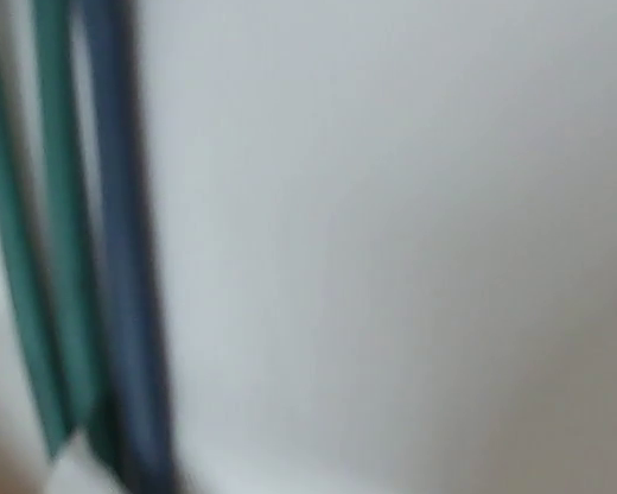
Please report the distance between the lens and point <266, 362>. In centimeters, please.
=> Around 12.1 centimeters.
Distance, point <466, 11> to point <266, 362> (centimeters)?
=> Somewhere around 6.0 centimeters.
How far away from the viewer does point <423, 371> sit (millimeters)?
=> About 109 millimeters from the camera.
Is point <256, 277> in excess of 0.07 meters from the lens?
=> yes
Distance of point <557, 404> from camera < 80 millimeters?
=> no
